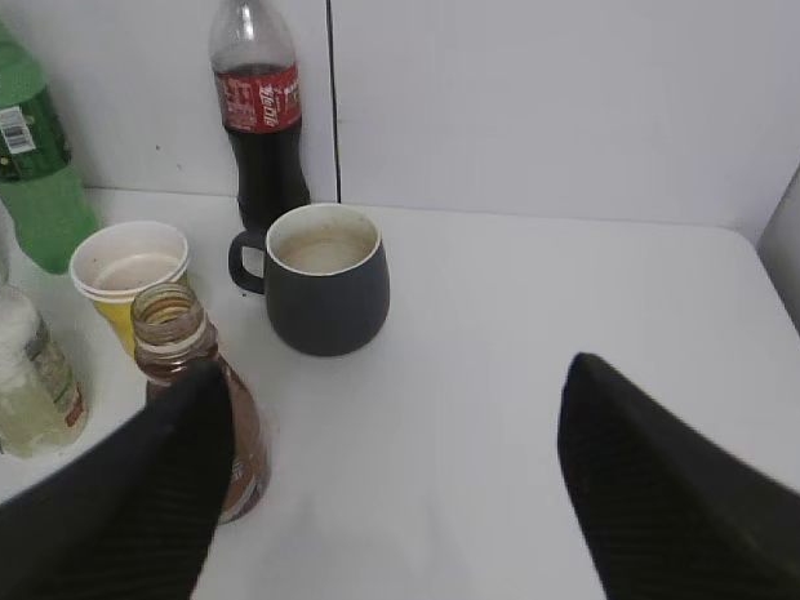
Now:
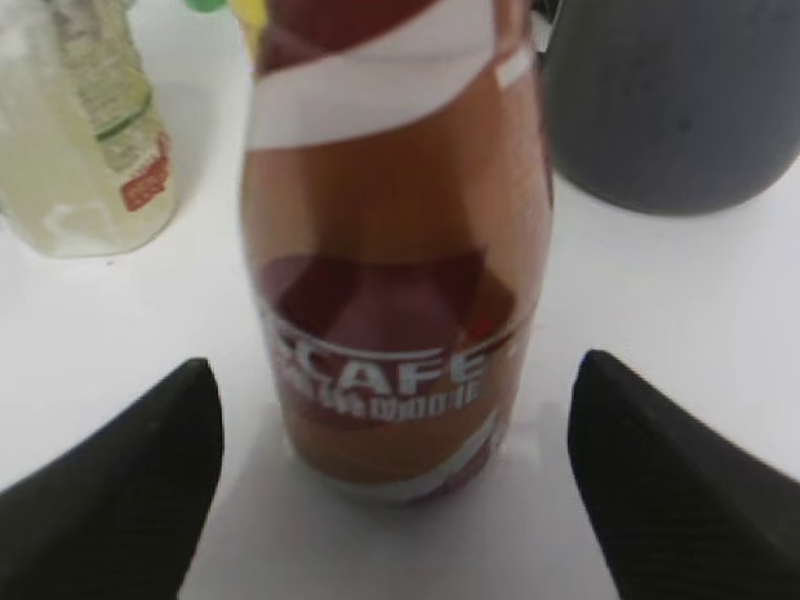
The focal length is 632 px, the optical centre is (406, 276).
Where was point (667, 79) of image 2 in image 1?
[311, 313]
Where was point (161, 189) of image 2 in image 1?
[82, 410]
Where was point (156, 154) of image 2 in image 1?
[77, 395]
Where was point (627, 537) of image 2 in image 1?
on the gripper
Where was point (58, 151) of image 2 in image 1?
[37, 413]
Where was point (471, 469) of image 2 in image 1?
[253, 500]
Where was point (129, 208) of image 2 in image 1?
[69, 425]
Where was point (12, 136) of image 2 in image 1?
[16, 414]
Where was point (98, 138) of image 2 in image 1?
[54, 402]
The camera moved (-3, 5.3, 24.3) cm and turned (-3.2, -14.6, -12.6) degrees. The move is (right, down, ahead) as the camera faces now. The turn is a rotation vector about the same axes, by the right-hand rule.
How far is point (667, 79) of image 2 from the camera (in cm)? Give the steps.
In image 1: (311, 313)
Lens distortion: small
Without the rotation = (311, 313) rotated by (3.2, 14.6, 12.6) degrees = (470, 274)
Disparity in x = 470 - 667 = -197 px
Pixels from centre = 470 - 406 = 64 px
Depth = (focal length · move right - pixels from centre · move ahead) / disparity = (632 · (-3) - 64 · 24.3) / (-197) = (-1896 - 1555.2) / (-197) = -3451.2 / (-197) = 17.5 cm
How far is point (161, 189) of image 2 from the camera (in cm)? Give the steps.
In image 1: (82, 410)
Lens distortion: small
Without the rotation = (82, 410) rotated by (3.2, 14.6, 12.6) degrees = (251, 313)
Disparity in y = 313 - 189 = 124 px
Pixels from centre = 313 - 276 = 37 px
Depth = (focal length · move down - pixels from centre · move ahead) / disparity = (632 · 5.3 - 37 · 24.3) / 124 = (3349.6 - 899.1) / 124 = 2450.5 / 124 = 19.8 cm
